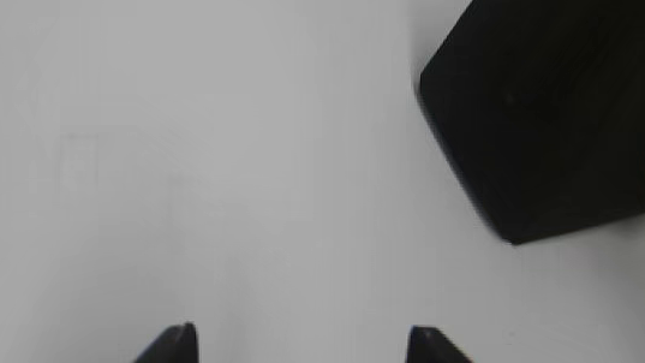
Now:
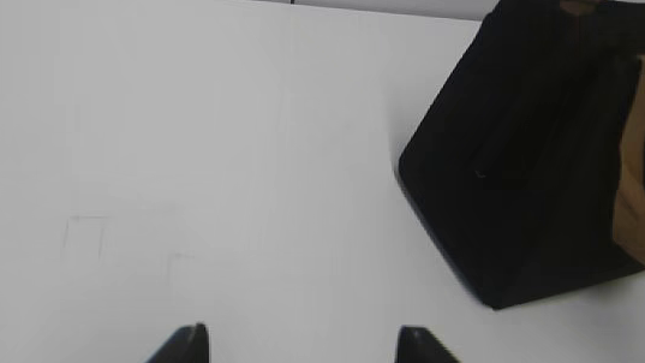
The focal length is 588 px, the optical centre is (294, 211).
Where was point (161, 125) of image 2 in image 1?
[158, 32]
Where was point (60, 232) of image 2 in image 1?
[51, 153]
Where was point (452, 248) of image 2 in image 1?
[472, 177]
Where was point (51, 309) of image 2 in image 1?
[44, 238]
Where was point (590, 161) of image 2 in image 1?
[641, 93]
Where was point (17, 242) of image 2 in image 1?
[5, 163]
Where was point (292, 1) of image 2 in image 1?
out of view
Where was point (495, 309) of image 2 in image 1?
[514, 244]
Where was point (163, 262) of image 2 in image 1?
[162, 188]
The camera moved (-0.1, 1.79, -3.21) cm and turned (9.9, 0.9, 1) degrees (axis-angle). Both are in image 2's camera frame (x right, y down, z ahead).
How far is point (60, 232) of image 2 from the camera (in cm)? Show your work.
In image 1: (51, 153)
Lens distortion: small
Without the rotation = (51, 153) rotated by (-9.9, -0.9, -1) degrees = (40, 259)
Disparity in y = 259 - 232 = 27 px
Pixels from centre = 259 - 211 = 48 px
Depth = (focal length * move down - pixels from centre * move ahead) / disparity = (588 * 1.79 - 48 * (-3.21)) / 27 = (1052.52 - (-154.08)) / 27 = 1206.6 / 27 = 44.7 cm
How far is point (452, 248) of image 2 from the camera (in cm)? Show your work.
In image 1: (472, 177)
Lens distortion: small
Without the rotation = (472, 177) rotated by (-9.9, -0.9, -1) degrees = (463, 276)
Disparity in y = 276 - 248 = 28 px
Pixels from centre = 276 - 211 = 65 px
Depth = (focal length * move down - pixels from centre * move ahead) / disparity = (588 * 1.79 - 65 * (-3.21)) / 28 = (1052.52 - (-208.65)) / 28 = 1261.17 / 28 = 45.0 cm
